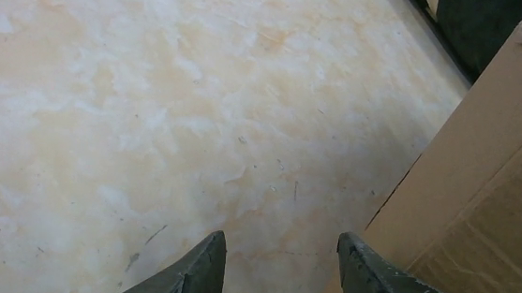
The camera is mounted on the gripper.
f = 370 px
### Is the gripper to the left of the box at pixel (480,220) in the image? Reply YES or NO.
YES

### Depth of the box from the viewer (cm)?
11.5 centimetres

